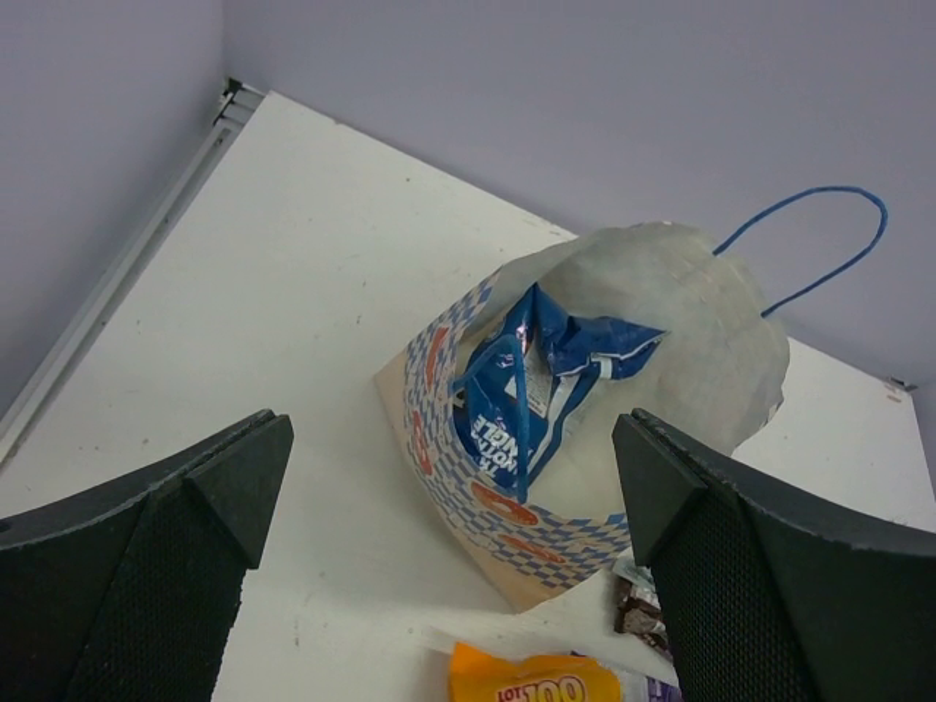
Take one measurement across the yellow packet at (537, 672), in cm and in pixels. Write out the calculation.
Real size ≈ 12.8 cm
Edges: (449, 672), (612, 672)
Size in pixels = 612 − 449 = 163 px
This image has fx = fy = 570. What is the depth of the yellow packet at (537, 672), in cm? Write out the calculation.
Depth = focal length × real size ÷ size in pixels = 570 × 12.8 ÷ 163 = 44.8 cm
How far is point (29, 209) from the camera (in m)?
0.43
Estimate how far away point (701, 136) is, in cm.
66.1
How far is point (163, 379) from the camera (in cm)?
52.1
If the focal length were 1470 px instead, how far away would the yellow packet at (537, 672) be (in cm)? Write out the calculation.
Depth = focal length × real size ÷ size in pixels = 1470 × 12.8 ÷ 163 = 115.4 cm
